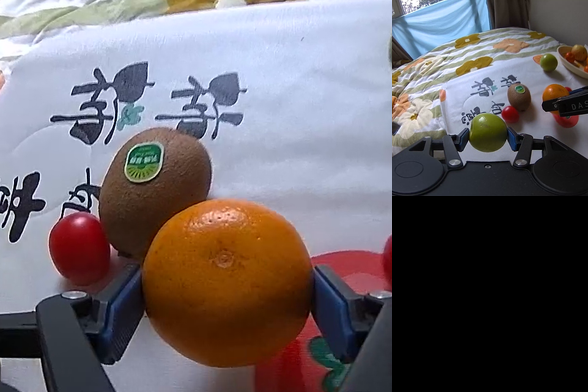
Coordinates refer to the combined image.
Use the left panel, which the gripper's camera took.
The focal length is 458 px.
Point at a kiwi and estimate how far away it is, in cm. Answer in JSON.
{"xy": [157, 188], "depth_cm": 19.7}
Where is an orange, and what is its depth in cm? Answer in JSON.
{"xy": [227, 282], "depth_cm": 11.5}
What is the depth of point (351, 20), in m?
0.286
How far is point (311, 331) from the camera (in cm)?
17.8
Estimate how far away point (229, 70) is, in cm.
28.2
